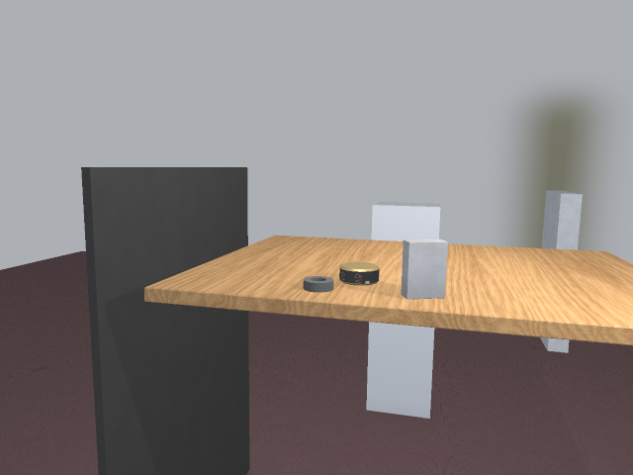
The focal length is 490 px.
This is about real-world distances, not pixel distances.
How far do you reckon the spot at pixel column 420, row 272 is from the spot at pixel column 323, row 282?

18.8 cm

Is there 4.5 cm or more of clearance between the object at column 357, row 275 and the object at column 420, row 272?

yep

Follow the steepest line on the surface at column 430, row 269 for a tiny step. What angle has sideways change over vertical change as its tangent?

0°

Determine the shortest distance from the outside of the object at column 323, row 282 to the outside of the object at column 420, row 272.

13.5 cm

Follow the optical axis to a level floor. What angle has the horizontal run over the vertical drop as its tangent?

82°

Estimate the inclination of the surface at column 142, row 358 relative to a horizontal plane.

90°

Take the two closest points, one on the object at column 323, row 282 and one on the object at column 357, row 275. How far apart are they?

3.8 cm

